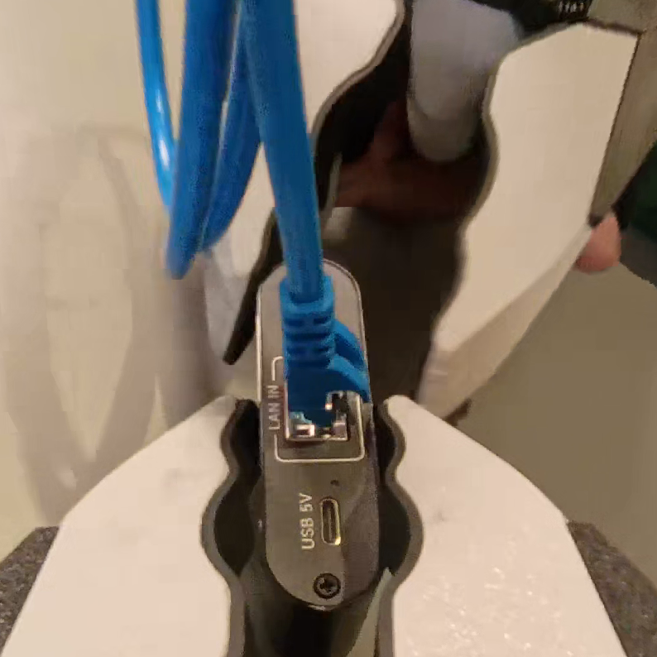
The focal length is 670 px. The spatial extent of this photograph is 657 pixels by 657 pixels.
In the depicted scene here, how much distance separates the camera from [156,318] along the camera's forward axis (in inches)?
7.48

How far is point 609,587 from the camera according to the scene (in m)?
0.079

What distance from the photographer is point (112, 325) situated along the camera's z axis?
18.2 centimetres

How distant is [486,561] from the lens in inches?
3.27

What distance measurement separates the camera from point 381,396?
8.29 inches

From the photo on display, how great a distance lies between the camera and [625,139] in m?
0.150
